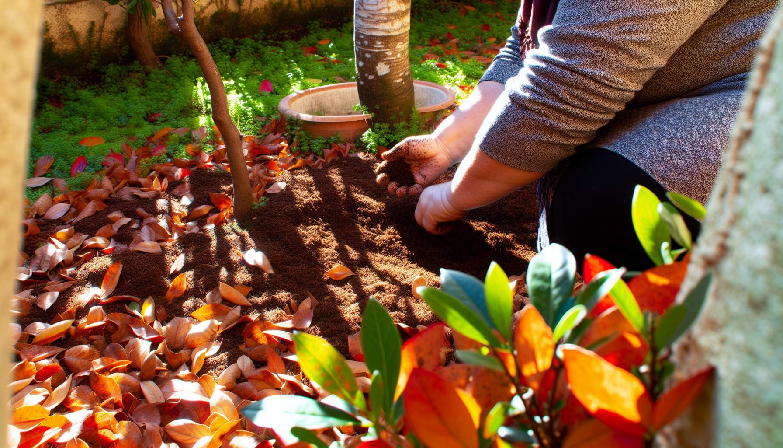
Of the terracotta pot rim at 357,117 and the sweater sleeve at 506,60, which is a longer way from the camera? Answer in a sentence.
It would be the terracotta pot rim.
How big is the green leaf at 296,413 along its longest side in m? Tell me briefly.
0.09 m end to end.
How long do you think the terracotta pot rim at 357,117 is in m? Tell me briefly.
Maybe 0.43 m.
Quick one: depth of the green leaf at 296,413 in m? Answer in a sentence.
That's 0.57 m.
So how long's the clay pot at 345,99 in m? Tell me briefly.
Approximately 0.44 m.
